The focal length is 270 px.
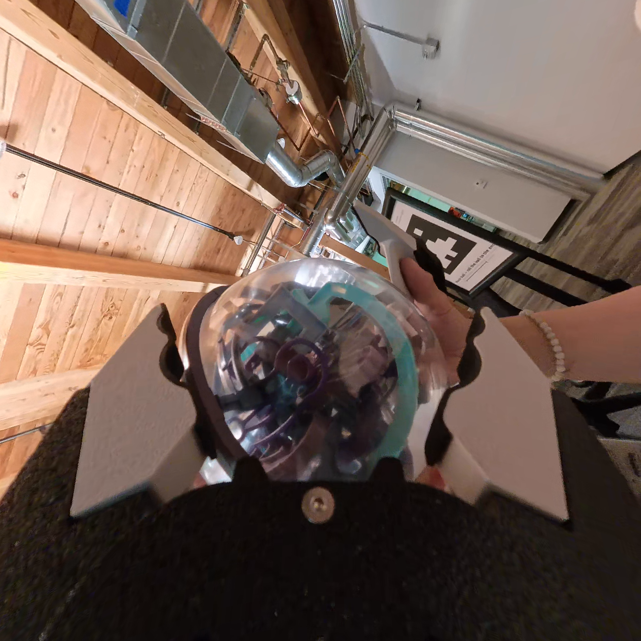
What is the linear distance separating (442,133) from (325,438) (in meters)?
4.22

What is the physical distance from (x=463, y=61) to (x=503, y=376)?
141.41 inches

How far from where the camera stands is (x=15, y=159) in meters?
1.64

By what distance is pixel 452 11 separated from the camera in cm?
212.3

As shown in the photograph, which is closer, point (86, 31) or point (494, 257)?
point (494, 257)

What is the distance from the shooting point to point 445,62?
2577 mm

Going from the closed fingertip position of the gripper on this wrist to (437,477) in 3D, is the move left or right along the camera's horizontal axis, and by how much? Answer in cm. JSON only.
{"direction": "right", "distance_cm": 5.6}

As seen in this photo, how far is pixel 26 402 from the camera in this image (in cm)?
219.2

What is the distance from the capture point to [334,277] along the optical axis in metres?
0.15

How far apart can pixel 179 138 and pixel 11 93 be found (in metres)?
0.85

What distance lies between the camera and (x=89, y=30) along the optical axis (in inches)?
63.78

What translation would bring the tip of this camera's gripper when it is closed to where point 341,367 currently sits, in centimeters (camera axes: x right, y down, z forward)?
(1.0, 3.6, -2.7)

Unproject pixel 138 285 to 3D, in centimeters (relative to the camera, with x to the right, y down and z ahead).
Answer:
(-160.4, -31.0, 236.8)

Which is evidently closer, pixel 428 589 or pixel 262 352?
pixel 428 589

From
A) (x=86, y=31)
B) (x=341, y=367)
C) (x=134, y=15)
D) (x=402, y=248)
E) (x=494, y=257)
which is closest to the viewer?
(x=341, y=367)

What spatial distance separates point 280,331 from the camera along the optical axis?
0.13 metres

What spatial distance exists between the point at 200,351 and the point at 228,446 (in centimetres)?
4.4

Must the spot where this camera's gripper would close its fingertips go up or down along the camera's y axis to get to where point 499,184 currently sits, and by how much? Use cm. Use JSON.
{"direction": "up", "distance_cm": 172.5}

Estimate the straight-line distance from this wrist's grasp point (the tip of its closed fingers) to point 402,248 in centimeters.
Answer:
8.7

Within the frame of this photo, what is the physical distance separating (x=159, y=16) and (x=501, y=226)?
154.24 inches

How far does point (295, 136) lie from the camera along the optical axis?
11.767 feet

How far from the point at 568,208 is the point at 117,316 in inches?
210.97

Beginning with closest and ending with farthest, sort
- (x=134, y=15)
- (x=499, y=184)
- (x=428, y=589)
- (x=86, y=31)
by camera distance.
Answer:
(x=428, y=589) < (x=134, y=15) < (x=86, y=31) < (x=499, y=184)

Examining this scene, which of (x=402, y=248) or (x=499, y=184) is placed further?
(x=499, y=184)

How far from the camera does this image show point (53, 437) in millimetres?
65

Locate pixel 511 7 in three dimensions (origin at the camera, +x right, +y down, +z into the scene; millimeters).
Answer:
(1340, -2198, 1888)

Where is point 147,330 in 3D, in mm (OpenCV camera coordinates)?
(-66, 4, 102)
